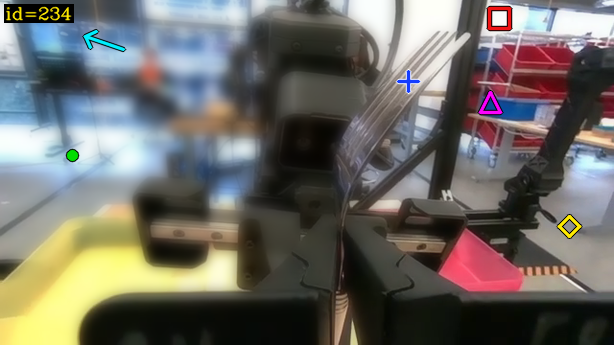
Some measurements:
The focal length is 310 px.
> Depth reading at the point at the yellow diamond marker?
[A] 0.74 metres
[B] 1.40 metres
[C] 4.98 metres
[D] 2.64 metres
[D]
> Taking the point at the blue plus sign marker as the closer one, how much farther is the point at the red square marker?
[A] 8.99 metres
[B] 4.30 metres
[B]
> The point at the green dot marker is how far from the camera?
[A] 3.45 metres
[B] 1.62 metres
[A]
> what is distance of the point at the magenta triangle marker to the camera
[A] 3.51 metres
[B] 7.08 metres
[A]
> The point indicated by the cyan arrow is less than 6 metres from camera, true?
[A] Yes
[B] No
[A]
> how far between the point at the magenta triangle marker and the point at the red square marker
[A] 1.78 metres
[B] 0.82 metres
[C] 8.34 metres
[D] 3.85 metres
[A]
